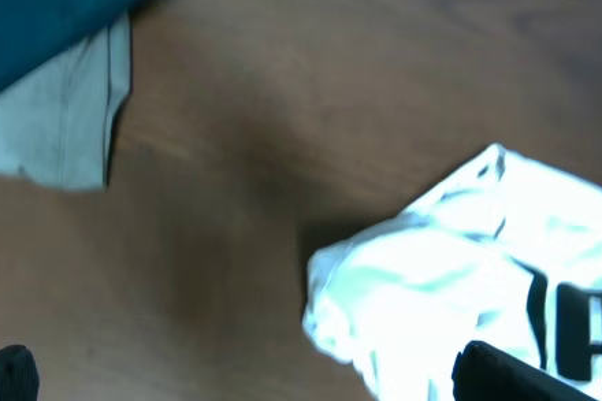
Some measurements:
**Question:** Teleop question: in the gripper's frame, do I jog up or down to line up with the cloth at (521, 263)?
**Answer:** Down.

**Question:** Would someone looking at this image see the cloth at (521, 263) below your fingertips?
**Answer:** No.

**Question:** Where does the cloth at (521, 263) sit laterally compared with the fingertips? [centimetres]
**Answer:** Right by 22.4 cm.

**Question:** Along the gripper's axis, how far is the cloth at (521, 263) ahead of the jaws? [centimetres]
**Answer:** 23.3 cm.

